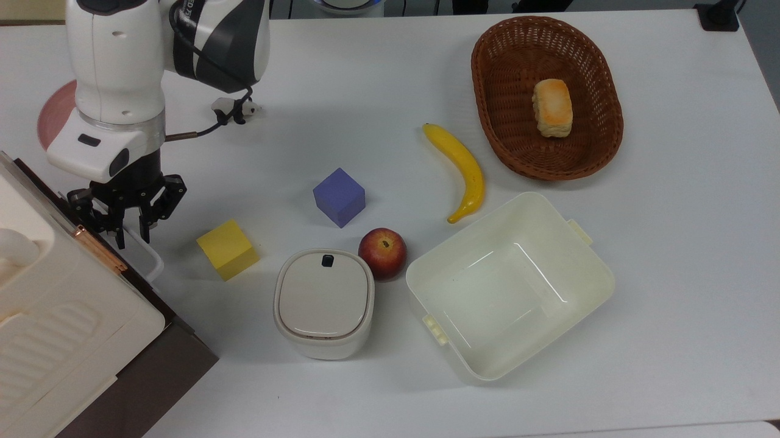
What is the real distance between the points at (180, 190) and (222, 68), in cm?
19.3
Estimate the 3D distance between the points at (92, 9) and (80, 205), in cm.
25.5
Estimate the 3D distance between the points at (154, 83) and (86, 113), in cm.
7.7
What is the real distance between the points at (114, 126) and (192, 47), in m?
0.12
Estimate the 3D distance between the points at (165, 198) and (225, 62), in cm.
22.8
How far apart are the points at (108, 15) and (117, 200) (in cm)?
24.6
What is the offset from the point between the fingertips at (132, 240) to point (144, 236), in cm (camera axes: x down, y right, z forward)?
-0.5, 1.9, -0.4
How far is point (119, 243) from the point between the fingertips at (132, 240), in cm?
2.5
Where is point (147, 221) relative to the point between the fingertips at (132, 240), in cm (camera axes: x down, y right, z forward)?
-2.7, 3.3, -2.8
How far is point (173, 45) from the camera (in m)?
0.58
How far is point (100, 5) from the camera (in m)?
0.48
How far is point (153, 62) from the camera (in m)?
0.53
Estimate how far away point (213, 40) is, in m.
0.57
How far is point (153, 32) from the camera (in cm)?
51.6
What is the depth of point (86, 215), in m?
0.66
